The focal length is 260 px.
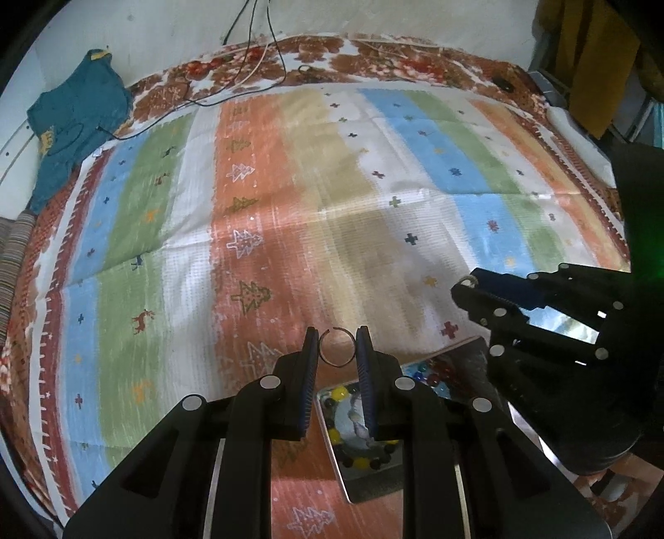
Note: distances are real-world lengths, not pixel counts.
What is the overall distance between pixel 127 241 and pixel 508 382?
1.374ft

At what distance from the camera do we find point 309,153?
0.356 metres

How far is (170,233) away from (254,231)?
0.386ft

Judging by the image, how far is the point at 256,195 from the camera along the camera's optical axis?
1.036 ft

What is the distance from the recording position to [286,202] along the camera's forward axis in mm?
307

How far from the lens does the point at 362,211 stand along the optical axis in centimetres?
30.6

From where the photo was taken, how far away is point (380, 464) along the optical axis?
168 millimetres

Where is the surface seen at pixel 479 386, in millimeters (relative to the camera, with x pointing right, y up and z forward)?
(127, -100, 186)

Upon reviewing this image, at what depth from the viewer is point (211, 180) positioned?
1.062 feet

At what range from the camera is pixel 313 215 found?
30.0cm

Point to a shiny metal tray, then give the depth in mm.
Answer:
(361, 485), 167 mm

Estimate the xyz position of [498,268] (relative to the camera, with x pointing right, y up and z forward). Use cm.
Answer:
(21.0, 0.7, 28.5)

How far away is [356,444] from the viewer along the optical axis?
0.187m

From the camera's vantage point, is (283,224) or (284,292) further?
(283,224)

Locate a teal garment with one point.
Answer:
(74,119)

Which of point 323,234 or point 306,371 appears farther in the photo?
point 323,234

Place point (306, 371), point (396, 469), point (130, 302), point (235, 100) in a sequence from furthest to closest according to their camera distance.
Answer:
1. point (235, 100)
2. point (130, 302)
3. point (396, 469)
4. point (306, 371)

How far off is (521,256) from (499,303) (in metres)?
0.252

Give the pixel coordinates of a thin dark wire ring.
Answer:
(336, 348)

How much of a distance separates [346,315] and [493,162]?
417 millimetres
